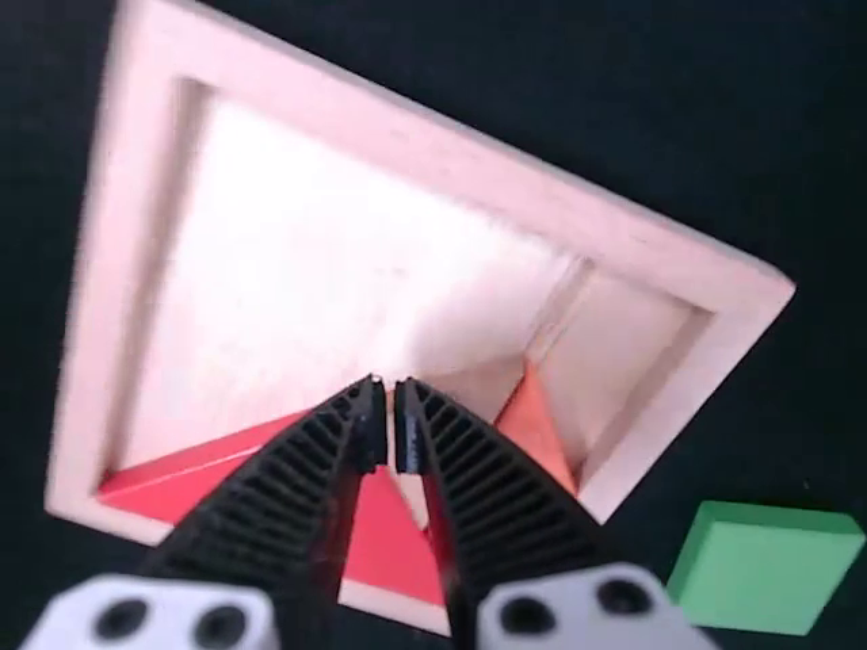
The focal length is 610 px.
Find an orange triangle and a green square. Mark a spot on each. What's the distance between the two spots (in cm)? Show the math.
Orange triangle: at (535, 424), depth ≈ 13.3 cm
Green square: at (766, 561), depth ≈ 15.0 cm
Offset across the image ≈ 6.9 cm
Depth offset = 15.0 − 13.3 = 1.7 cm
Distance = √(offset across the image² + depth offset²) = √(6.9² + 1.7²) = 7.1 cm
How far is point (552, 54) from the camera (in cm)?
10.7
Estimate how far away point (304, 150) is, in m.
0.11
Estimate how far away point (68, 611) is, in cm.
7.3
